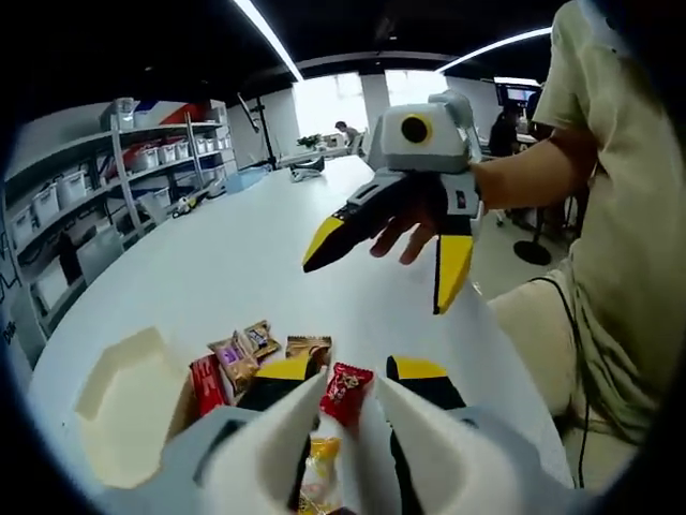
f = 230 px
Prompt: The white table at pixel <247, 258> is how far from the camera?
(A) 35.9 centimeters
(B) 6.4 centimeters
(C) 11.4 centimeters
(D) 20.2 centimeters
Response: (A)

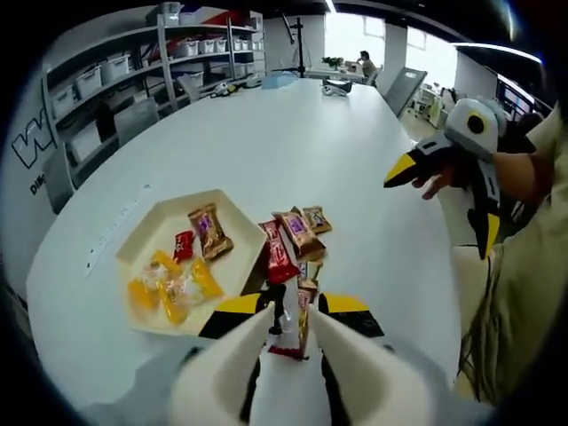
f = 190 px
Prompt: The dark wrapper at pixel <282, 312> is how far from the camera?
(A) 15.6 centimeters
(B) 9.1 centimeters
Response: (A)

